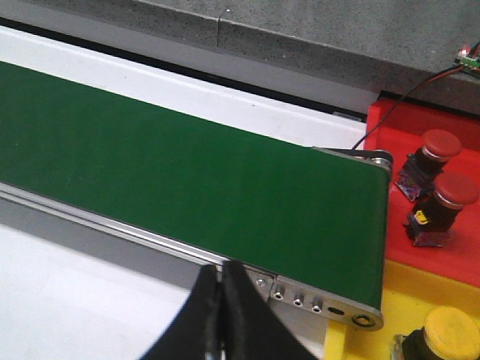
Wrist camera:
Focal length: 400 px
Query: For the fingertips to meet the yellow button, what sideways, vertical and forward/back shift is required in cm? Use a full sentence.
Result: The TCP reaches the yellow button after a tool-frame translation of 15.1 centimetres right, 11.5 centimetres down and 11.8 centimetres forward.
Query: Work out how far left or right the yellow tray at (358, 354) is from the claw. In cm, please. Use a full sentence.
Result: Measured left/right from the fingertips, the yellow tray at (358, 354) sits 11.1 centimetres right.
Query: From the jaws, how far left or right is the red tray at (450, 255) in cm? Use a full sentence.
Result: Lining my fingers up with the red tray at (450, 255) takes a sideways move of 22.6 centimetres right.
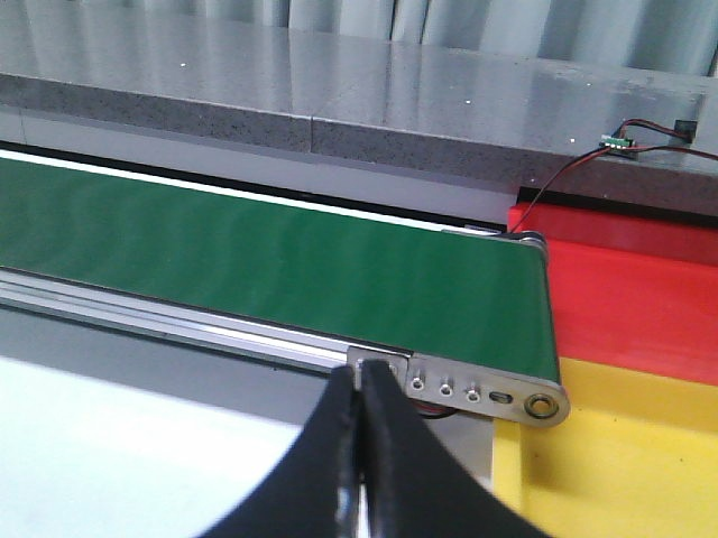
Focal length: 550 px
Query: For the fingertips to meet the yellow tray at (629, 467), what sideways, vertical and forward/back shift is required in cm? Use a full sentence.
Result: The TCP reaches the yellow tray after a tool-frame translation of 15.4 centimetres right, 15.6 centimetres down and 16.1 centimetres forward.
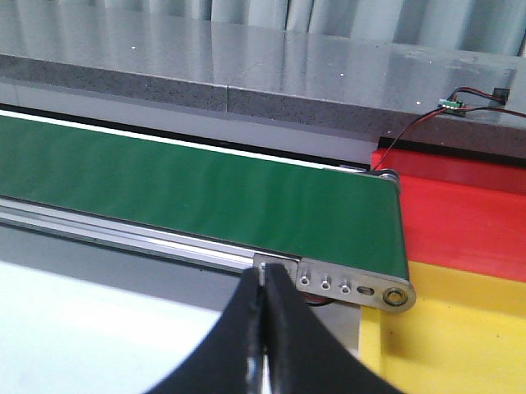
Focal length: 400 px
Query: For the fingertips to meet the yellow tray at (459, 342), what sideways, vertical and forward/back shift is required in cm? Use a full sentence.
Result: The TCP reaches the yellow tray after a tool-frame translation of 15.2 centimetres right, 15.6 centimetres down and 16.2 centimetres forward.
